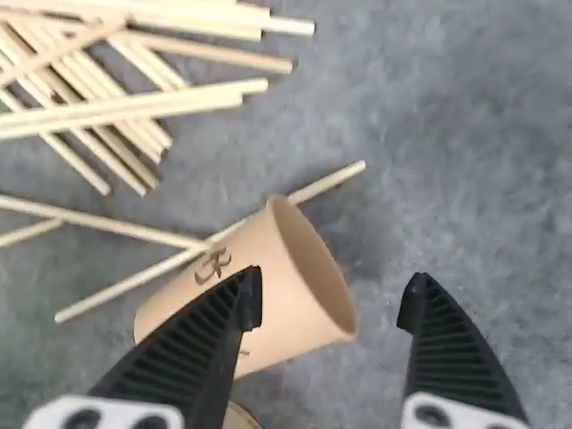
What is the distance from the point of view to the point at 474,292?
22.7cm

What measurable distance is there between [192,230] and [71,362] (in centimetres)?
10.7

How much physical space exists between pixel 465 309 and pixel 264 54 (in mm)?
180

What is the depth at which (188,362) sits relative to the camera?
8.5cm

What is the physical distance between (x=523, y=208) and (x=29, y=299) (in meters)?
0.280

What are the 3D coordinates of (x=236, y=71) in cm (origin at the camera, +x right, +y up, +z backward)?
(-3.2, 7.7, -21.5)

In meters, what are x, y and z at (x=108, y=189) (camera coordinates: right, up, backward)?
(-0.101, 0.014, -0.218)

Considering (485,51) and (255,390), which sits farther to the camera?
(255,390)

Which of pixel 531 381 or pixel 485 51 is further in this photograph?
pixel 531 381

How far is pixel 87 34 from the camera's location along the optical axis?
0.666 ft

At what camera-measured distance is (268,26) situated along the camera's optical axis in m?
0.209

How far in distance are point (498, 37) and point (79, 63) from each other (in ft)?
0.719

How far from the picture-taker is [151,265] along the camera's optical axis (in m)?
0.228

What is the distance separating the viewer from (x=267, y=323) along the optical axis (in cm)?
16.0

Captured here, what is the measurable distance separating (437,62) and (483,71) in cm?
2.5

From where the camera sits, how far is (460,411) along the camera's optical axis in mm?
75

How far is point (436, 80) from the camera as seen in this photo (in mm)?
215

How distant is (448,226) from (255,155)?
11.3 cm

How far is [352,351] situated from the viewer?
23.3 cm

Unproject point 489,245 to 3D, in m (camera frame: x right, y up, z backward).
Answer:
(0.106, -0.017, -0.223)
